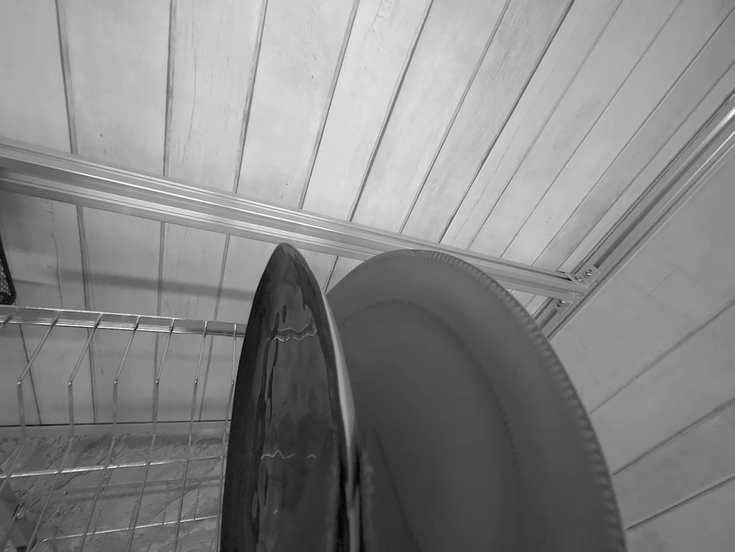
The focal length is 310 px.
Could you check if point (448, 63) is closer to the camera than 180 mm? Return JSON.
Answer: {"estimate": false}
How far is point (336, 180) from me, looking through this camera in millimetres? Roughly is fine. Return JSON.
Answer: {"estimate_mm": 356}
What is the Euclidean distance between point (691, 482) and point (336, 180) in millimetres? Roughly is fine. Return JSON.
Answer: {"estimate_mm": 584}
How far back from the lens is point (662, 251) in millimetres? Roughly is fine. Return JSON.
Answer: {"estimate_mm": 484}
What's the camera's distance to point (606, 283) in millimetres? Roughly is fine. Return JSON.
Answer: {"estimate_mm": 537}
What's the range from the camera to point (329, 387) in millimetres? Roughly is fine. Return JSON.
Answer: {"estimate_mm": 89}
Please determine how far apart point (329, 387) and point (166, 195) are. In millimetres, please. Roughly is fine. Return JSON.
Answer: {"estimate_mm": 269}
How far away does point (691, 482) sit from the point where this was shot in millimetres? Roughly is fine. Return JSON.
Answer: {"estimate_mm": 435}
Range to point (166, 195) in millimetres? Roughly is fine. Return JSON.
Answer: {"estimate_mm": 269}
